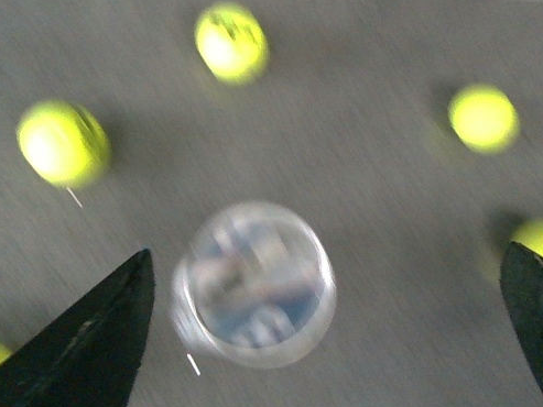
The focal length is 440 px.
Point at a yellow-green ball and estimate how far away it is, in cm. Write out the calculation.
Position in the image: (484, 118)
Edge pixels: (460, 138), (507, 99)
Apparent size = sqrt((507 - 460)^2 + (138 - 99)^2) = 61 px
Physical size ≈ 7.2 cm
Depth = focal length * physical size / apparent size = 440 * 7.2 / 61 = 51.9 cm
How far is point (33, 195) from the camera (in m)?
0.401
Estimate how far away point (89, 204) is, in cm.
41.2
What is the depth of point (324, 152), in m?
0.496
